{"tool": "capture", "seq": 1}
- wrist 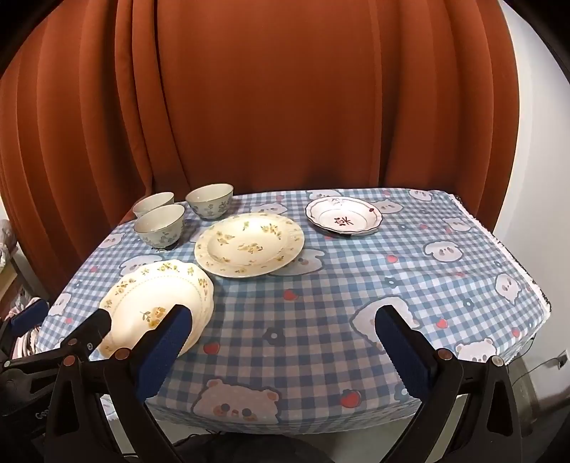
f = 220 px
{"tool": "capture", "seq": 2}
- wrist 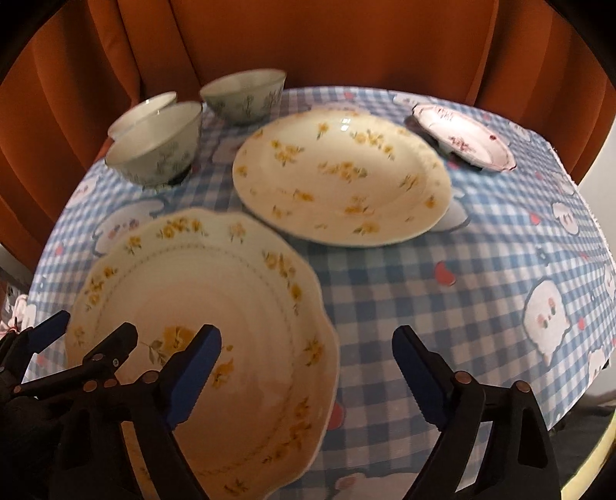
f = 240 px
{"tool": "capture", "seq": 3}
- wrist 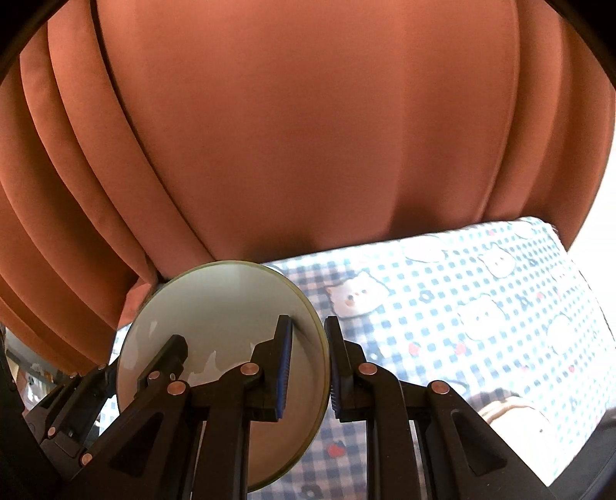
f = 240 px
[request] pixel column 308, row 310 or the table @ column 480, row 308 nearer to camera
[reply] Comparing pixel column 308, row 310 and the table @ column 480, row 308, the smaller distance from the camera belongs to pixel column 308, row 310.
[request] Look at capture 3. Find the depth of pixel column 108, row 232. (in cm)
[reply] Pixel column 108, row 232 sits 27.9 cm from the camera.
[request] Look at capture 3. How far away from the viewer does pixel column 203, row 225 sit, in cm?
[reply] Pixel column 203, row 225 sits 37.2 cm from the camera.
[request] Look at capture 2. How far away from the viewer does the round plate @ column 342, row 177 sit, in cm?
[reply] The distance between the lens and the round plate @ column 342, row 177 is 22.4 cm.
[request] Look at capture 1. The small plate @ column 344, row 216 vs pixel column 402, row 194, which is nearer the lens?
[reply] In the depth comparison of the small plate @ column 344, row 216 and pixel column 402, row 194, the closer one is the small plate @ column 344, row 216.
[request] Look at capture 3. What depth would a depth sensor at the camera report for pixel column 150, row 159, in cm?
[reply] The depth of pixel column 150, row 159 is 25.8 cm.
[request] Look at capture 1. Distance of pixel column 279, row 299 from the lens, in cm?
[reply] Pixel column 279, row 299 sits 32.8 cm from the camera.
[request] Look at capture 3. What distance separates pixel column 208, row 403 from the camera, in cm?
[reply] The range from the camera to pixel column 208, row 403 is 6.5 cm.
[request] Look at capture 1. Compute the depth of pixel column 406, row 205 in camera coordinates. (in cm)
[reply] In camera coordinates, pixel column 406, row 205 has a depth of 58.2 cm.
